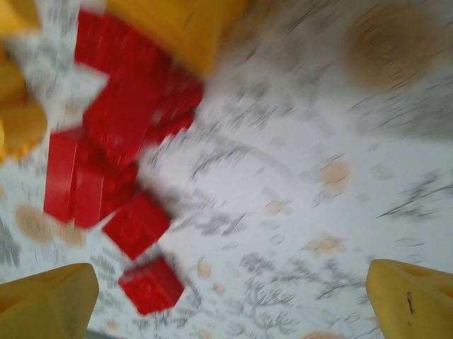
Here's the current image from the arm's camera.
1. With y measured upward from the image's bottom edge, is the y of the red lego at pixel (151, 285) less than the y of the small red plastic brick at pixel (106, 187)?
Yes.
2. If the items were listed from top to bottom as they appear in the image, would the small red plastic brick at pixel (106, 187) come after the red lego at pixel (151, 285)?
No.
3. Taking the small red plastic brick at pixel (106, 187) as zero, is the gripper's sideways error toward the camera's left or right?
Right.
